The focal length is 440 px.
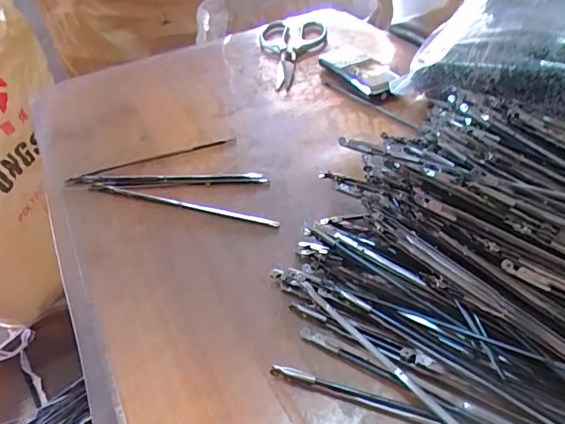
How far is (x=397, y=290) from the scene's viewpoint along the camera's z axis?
0.923 feet

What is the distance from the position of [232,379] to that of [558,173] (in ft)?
0.88

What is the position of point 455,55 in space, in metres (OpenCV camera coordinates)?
(0.173, -0.157, 0.444)

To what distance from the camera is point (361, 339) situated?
10.80 inches

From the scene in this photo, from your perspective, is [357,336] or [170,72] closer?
[357,336]

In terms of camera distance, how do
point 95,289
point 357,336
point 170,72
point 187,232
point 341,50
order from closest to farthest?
point 357,336
point 95,289
point 187,232
point 170,72
point 341,50

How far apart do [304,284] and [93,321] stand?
148mm

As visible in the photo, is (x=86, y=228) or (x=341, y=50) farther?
(x=341, y=50)

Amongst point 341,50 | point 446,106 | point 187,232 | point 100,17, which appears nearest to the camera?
point 187,232

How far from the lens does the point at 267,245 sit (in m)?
0.35

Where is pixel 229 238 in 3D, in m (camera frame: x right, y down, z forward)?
(-0.043, 0.022, 0.359)

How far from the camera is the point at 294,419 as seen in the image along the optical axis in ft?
0.81

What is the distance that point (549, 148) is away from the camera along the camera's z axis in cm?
33.0

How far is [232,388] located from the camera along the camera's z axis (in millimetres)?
268

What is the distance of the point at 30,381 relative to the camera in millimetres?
925

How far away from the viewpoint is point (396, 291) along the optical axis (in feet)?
0.93

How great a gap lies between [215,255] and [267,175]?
0.345 feet

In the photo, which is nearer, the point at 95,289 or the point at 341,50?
the point at 95,289

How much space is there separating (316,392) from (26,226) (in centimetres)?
80.6

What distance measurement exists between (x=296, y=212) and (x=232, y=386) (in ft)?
0.51

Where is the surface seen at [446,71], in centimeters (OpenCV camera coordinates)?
(17.0, -14.6, 46.0)

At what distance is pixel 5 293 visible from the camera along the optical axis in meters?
0.90

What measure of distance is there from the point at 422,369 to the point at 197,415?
13.3 cm
